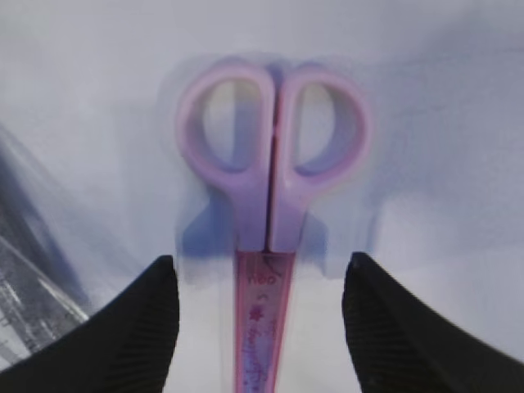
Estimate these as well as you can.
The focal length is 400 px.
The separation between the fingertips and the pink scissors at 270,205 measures 2 centimetres.
